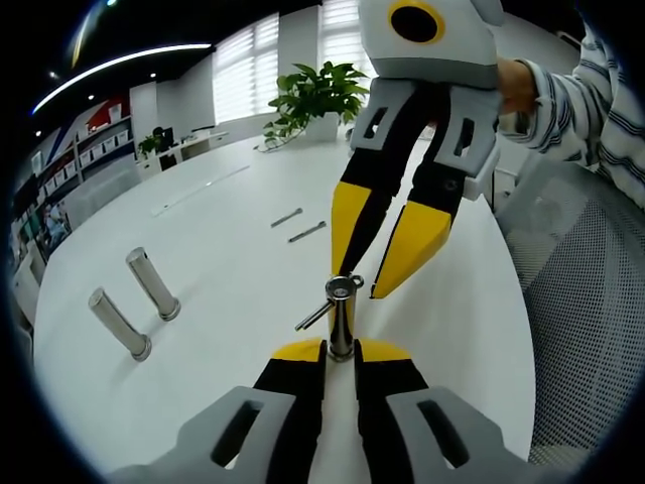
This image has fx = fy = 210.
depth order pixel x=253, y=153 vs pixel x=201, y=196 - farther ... pixel x=253, y=153
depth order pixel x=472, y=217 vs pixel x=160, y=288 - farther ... pixel x=472, y=217
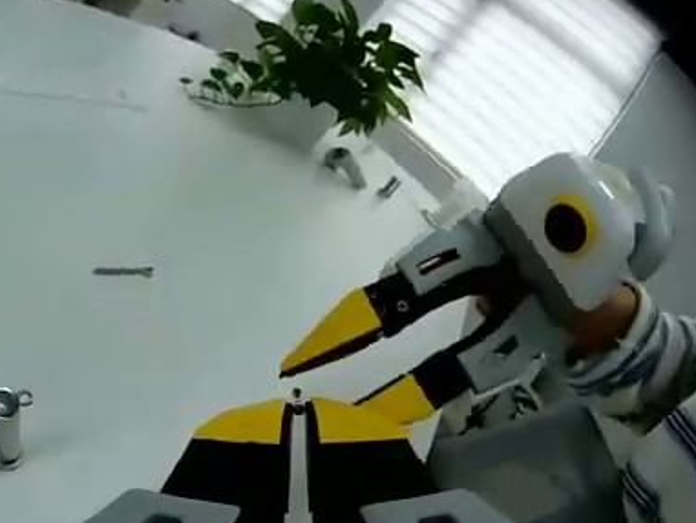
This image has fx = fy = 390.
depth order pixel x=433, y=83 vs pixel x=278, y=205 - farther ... pixel x=433, y=83
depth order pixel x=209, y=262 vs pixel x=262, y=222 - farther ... pixel x=262, y=222
